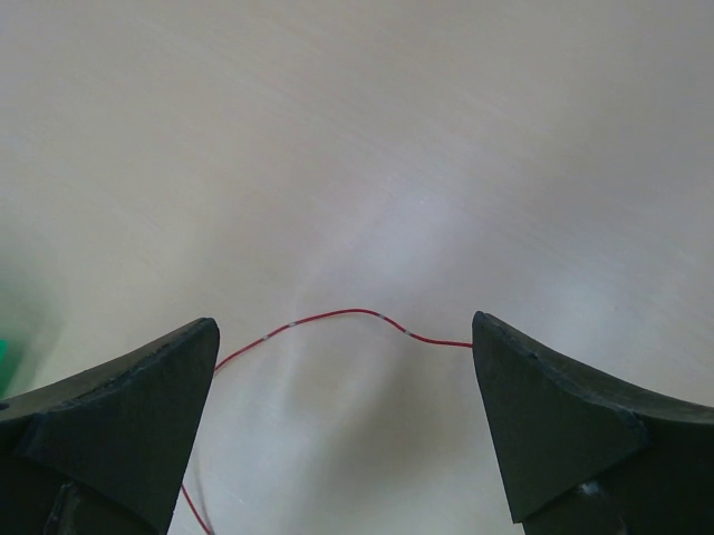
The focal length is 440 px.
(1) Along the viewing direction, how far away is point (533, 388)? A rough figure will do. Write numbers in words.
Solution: Ninety-nine millimetres.
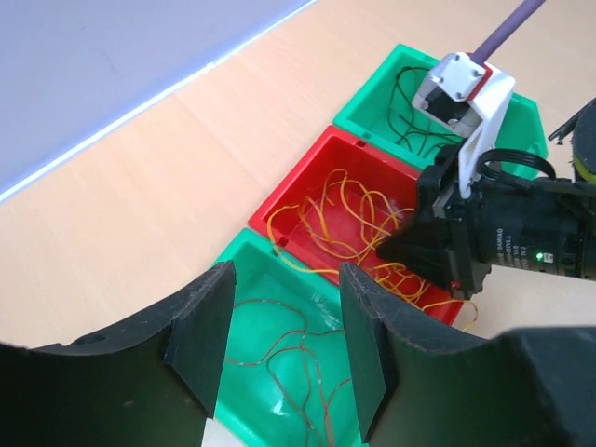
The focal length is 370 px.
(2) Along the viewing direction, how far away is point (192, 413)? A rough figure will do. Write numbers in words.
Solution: Ninety-one millimetres.
